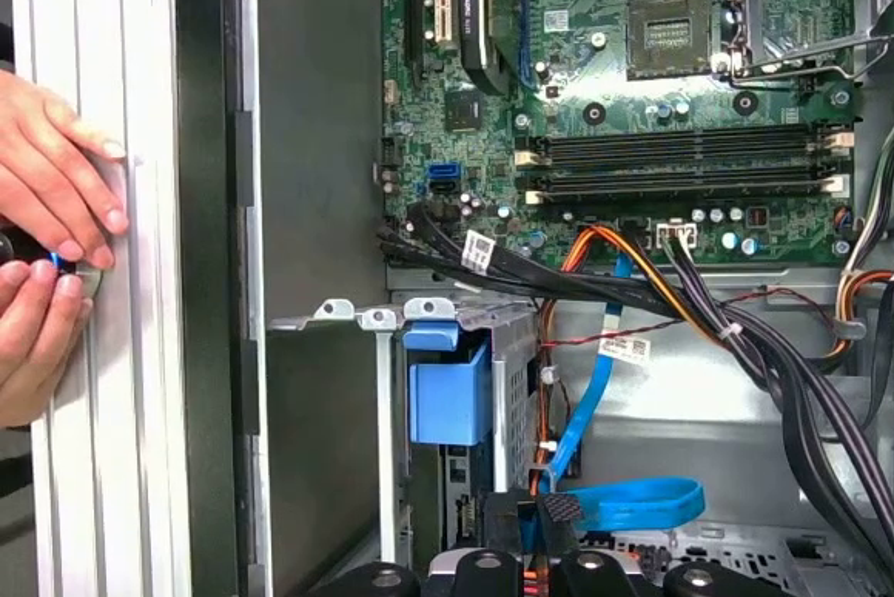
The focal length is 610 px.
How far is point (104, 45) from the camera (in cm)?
42.6
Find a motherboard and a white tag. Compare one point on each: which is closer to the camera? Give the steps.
Motherboard: pixel (566, 93), depth ≈ 32.9 cm
White tag: pixel (632, 350), depth ≈ 28.2 cm
Comparison: 28.2 < 32.9
Answer: white tag
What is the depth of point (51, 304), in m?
0.395
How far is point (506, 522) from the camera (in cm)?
14.8
